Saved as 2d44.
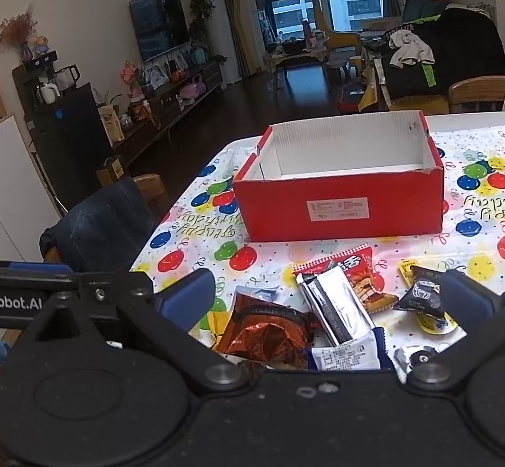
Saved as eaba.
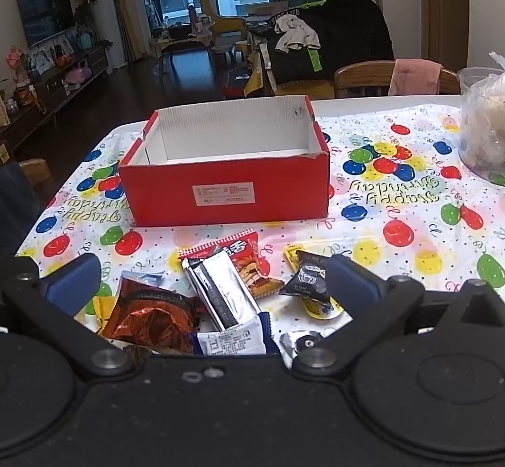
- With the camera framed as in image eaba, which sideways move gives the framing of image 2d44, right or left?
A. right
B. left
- B. left
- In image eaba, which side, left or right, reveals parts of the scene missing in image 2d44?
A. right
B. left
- A. right
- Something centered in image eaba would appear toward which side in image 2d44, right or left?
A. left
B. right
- B. right
